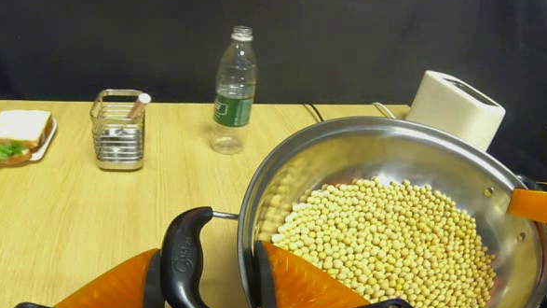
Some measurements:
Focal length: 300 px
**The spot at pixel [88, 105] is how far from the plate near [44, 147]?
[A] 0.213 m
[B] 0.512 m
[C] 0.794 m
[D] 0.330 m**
[A]

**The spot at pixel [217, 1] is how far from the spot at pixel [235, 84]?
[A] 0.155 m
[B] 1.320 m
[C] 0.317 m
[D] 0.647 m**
[C]

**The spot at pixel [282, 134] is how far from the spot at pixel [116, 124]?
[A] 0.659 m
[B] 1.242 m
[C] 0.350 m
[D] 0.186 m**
[C]

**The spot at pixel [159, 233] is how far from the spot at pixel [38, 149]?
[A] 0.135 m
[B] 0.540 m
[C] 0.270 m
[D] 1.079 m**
[C]

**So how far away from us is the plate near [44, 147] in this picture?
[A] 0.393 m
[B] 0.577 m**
[A]

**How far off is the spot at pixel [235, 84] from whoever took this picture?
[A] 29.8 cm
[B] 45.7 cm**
[B]

